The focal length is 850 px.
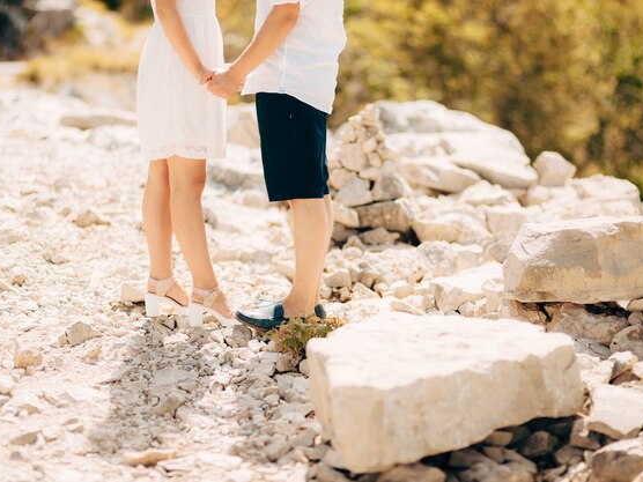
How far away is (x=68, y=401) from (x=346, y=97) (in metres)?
12.7

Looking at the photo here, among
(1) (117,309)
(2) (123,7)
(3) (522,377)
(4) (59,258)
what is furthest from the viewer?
(2) (123,7)

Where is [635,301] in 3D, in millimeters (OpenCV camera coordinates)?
(1503, 288, 4065)

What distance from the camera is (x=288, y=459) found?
3179 mm

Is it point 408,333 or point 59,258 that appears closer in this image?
point 408,333

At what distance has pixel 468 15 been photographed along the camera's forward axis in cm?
1835

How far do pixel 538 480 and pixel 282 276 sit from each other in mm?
2866

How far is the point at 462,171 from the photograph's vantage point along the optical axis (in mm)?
7763

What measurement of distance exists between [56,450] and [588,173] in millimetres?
15334

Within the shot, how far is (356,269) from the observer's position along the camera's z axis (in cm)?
552

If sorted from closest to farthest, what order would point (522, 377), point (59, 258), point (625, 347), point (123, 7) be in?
point (522, 377), point (625, 347), point (59, 258), point (123, 7)

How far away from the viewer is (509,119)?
59.4ft

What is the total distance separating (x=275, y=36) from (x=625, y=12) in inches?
708

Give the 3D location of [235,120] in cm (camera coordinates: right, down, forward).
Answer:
(-95, -133, 935)

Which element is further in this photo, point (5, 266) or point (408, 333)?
point (5, 266)

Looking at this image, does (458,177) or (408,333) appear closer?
(408,333)

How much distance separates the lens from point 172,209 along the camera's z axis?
4268 mm

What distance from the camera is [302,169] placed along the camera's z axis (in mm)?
4031

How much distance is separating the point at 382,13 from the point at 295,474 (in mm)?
16710

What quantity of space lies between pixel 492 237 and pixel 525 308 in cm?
188

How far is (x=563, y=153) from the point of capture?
1827 centimetres

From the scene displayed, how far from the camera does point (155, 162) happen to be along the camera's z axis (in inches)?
171

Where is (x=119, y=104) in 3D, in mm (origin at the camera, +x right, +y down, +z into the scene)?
(-3316, -2242, 13900)
